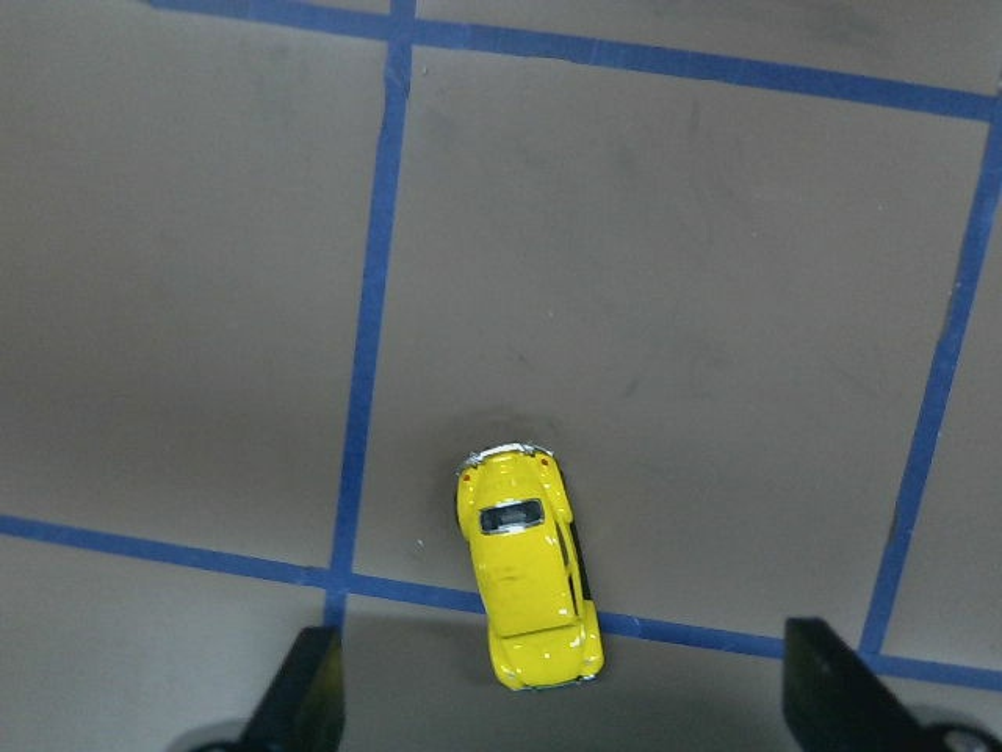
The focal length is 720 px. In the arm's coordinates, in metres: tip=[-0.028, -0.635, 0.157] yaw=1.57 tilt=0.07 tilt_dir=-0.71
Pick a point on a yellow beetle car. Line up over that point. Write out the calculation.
Yellow beetle car: pixel (512, 508)
Spot straight below the gripper: (549, 467)
Gap right in the picture ≈ -0.015 m
Gap up in the picture ≈ -0.013 m
Picture right, in the arm's axes = (cos(yaw), sin(yaw)) = (cos(1.57), sin(1.57)) = (0.001, 1.000)
Picture up, in the arm's axes = (-sin(yaw), cos(yaw)) = (-1.000, 0.001)
Move = gap right * picture right + gap up * picture up = -0.015 * (0.001, 1.000) + (-0.013) * (-1.000, 0.001) = (0.013, -0.015) m
New position = tip + move = (-0.028, -0.635) + (0.013, -0.015) = (-0.015, -0.650) m
Distance to move = sqrt(0.013^2 + (-0.015)^2) = 0.01985 m
Lined up before moving (within 0.02 m)? 0.01985 < 0.02, so yes
